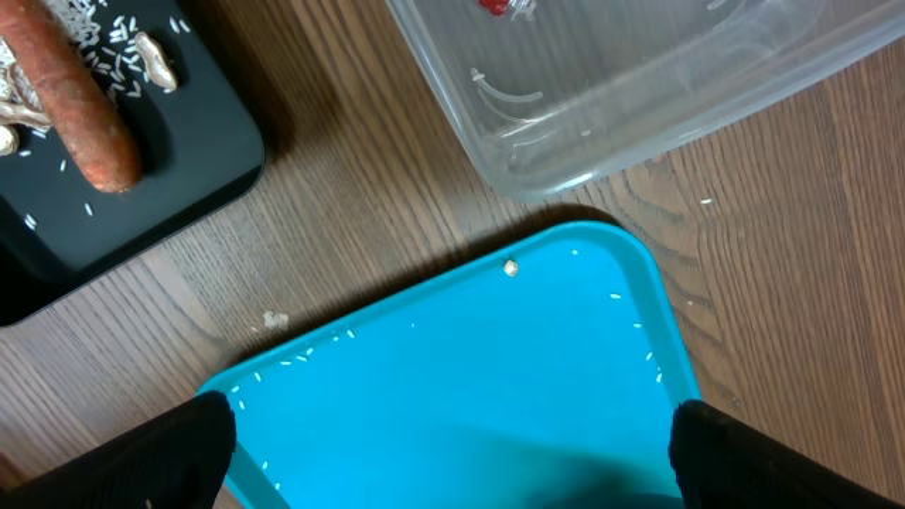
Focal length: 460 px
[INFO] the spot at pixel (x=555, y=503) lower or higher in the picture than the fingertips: lower
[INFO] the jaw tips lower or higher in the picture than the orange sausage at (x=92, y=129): lower
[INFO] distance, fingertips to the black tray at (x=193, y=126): 0.223 metres
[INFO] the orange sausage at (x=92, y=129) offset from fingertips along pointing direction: 0.149 metres
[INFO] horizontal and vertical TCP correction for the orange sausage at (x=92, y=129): 0.172 metres left / 0.031 metres up
